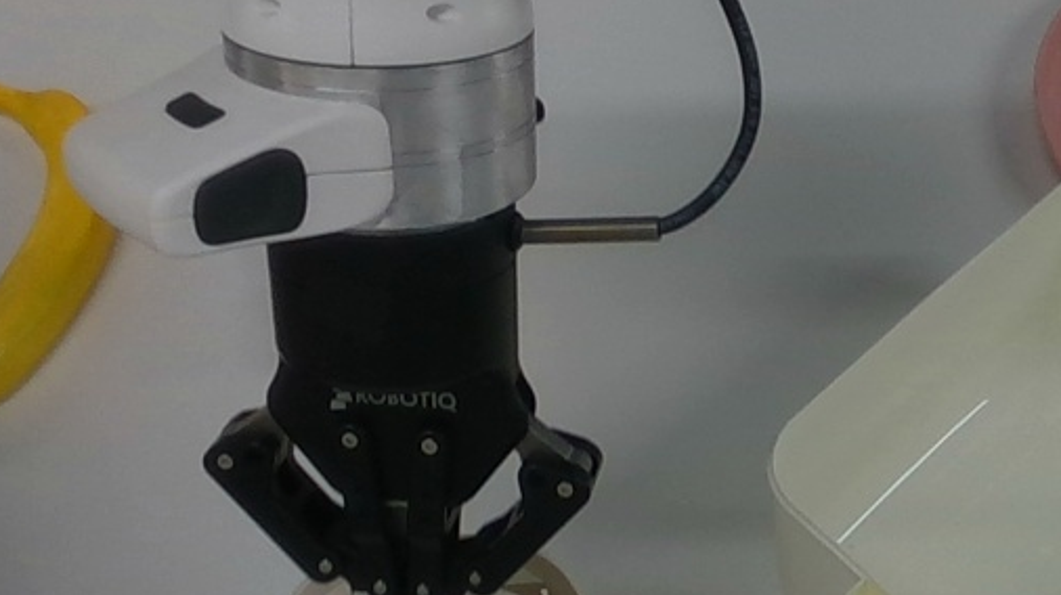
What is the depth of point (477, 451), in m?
0.588
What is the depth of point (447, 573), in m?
0.614
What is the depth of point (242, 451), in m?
0.599
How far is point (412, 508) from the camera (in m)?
0.594
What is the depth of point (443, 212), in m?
0.524
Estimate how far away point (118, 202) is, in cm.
49.5
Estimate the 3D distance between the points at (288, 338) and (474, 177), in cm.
8.1
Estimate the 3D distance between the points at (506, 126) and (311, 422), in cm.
12.4
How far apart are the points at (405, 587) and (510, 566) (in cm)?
4.4
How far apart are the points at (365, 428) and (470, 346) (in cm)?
5.3
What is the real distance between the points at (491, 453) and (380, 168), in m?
0.112
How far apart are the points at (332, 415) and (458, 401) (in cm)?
4.2
